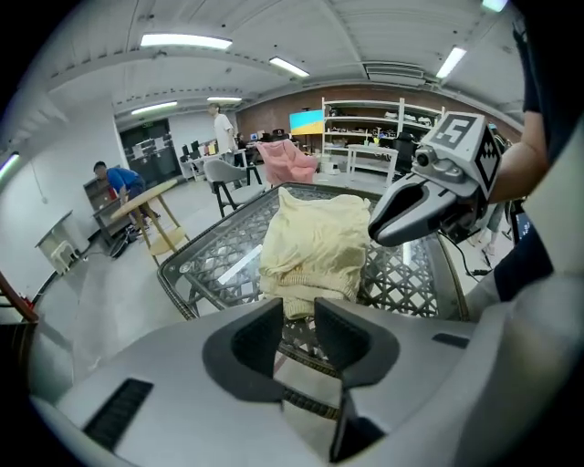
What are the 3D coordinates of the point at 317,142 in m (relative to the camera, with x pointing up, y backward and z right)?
(2.883, -3.938, 0.731)

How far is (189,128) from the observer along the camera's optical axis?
3636 millimetres

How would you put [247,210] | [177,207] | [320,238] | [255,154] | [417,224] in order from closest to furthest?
[417,224] < [320,238] < [247,210] < [177,207] < [255,154]

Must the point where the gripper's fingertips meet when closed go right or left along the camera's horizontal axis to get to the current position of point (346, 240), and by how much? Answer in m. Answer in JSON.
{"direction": "right", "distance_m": 0.079}

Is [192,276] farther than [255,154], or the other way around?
[255,154]

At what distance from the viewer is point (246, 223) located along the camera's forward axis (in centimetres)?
39.5

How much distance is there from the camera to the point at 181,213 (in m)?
2.08

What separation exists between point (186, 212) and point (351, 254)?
283.9 cm

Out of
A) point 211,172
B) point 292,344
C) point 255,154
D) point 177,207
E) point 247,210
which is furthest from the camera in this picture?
point 255,154

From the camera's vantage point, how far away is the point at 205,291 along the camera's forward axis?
218 millimetres

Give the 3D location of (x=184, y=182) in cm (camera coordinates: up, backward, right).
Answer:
(177.8, -401.9, -392.9)

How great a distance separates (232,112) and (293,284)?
24.661 feet

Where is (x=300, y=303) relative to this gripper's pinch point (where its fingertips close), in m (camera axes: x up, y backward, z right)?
(-0.041, -0.060, 0.000)

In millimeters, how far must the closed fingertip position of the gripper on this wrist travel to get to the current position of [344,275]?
100

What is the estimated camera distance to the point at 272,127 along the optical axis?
14.837ft

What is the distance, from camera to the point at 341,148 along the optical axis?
10.732ft

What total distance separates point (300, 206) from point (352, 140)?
4025mm

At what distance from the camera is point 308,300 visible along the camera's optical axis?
17.0 cm

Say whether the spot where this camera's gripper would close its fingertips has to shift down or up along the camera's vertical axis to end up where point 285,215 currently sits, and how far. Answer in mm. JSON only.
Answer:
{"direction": "up", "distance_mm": 96}

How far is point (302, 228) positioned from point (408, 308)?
0.24m

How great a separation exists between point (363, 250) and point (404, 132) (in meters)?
3.51

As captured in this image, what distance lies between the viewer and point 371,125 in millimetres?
2762

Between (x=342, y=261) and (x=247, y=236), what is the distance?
0.815 ft

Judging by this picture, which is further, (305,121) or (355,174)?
(305,121)

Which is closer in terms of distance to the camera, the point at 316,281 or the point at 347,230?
the point at 316,281

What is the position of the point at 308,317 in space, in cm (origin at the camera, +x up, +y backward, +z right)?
(-12.6, -18.2, 2.1)

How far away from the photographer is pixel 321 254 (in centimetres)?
20.6
